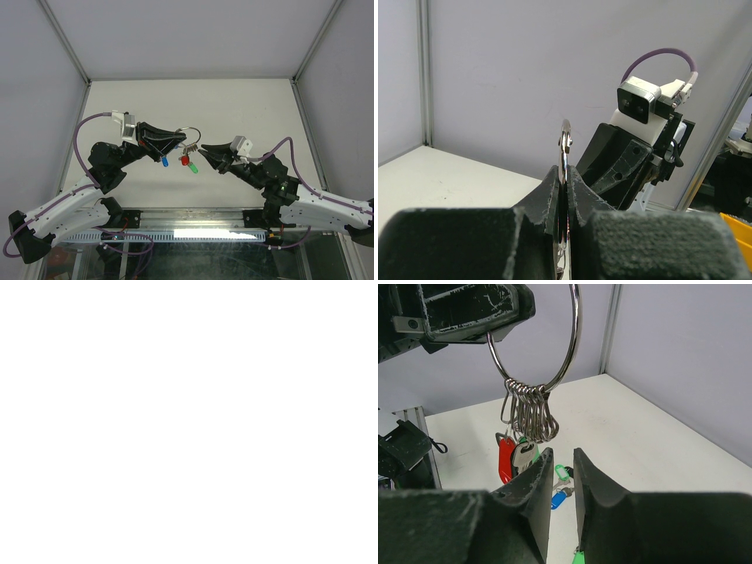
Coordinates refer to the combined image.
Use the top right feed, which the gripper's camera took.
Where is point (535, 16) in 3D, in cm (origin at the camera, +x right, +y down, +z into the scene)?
(-8.7, -37.3, 67.7)

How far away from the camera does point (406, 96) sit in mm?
785

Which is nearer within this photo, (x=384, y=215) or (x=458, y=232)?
(x=458, y=232)

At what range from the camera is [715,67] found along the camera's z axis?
63.8cm

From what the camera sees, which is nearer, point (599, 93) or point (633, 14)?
point (633, 14)

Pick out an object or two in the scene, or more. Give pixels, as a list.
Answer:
- ring [565, 142]

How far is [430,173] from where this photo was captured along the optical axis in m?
0.74

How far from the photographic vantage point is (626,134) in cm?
25.5

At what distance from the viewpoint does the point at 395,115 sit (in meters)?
0.76

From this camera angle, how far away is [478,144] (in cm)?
88.9

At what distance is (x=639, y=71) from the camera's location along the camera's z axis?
67.9 cm

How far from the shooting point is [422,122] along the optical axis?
885 mm

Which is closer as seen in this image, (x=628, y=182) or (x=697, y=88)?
(x=628, y=182)

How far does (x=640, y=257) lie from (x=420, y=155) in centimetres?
94.7

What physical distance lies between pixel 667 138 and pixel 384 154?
2.851 feet

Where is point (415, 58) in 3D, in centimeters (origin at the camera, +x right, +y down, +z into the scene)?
(-51.3, -29.0, 77.7)

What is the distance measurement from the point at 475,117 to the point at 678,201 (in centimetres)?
80.9

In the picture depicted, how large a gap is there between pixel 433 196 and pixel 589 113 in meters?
0.53
